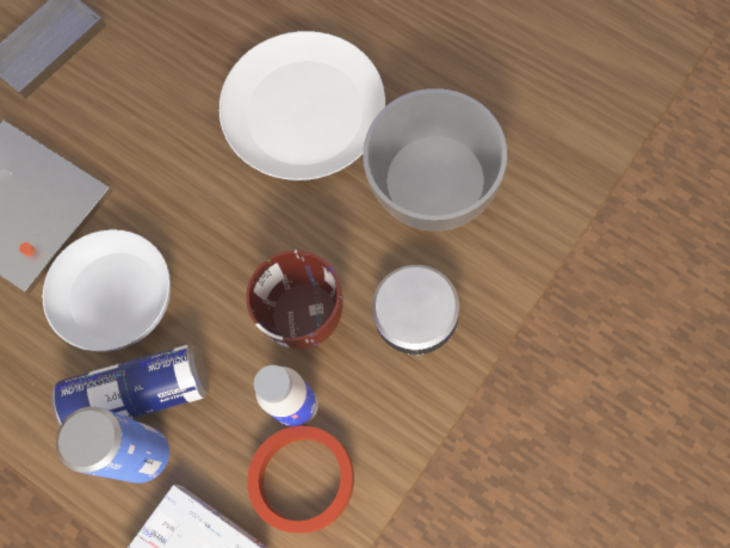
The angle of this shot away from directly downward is 18 degrees.
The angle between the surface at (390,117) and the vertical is 5 degrees.
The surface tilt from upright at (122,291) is 90 degrees.
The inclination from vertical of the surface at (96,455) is 89 degrees.
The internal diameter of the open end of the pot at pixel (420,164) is 0.132 m.
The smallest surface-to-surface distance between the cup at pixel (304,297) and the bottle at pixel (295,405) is 0.027 m.
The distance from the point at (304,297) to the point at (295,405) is 0.148 m.
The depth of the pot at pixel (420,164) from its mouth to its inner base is 0.065 m.
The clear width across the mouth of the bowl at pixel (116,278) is 0.121 m.
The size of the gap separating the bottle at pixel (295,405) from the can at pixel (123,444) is 0.104 m.
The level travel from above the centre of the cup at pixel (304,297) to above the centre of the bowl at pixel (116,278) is 0.192 m.
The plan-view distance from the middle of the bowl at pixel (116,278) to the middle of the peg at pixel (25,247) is 0.103 m.
